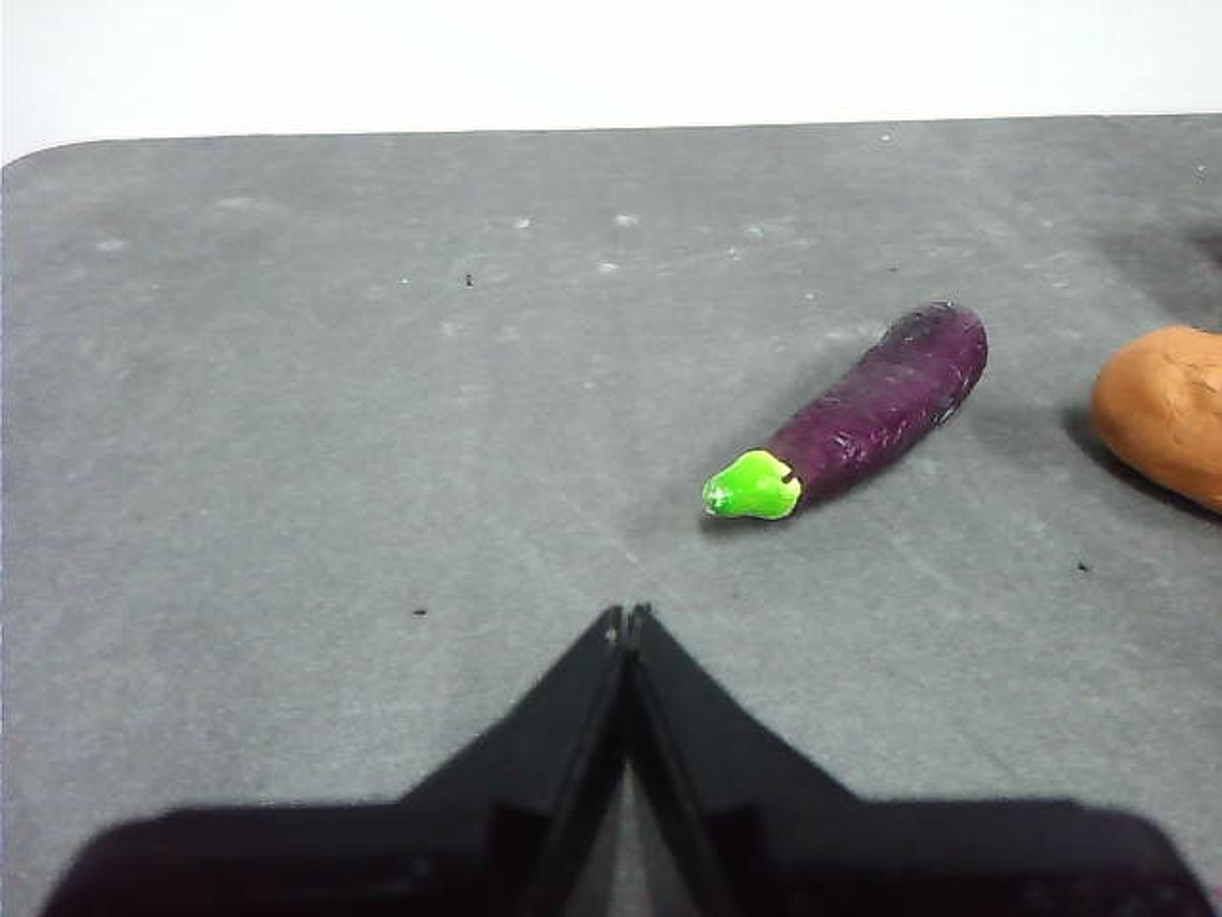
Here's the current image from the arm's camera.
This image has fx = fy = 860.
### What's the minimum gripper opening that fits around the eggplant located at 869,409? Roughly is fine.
0.03 m

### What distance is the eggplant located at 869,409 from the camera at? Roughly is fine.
0.31 m from the camera.

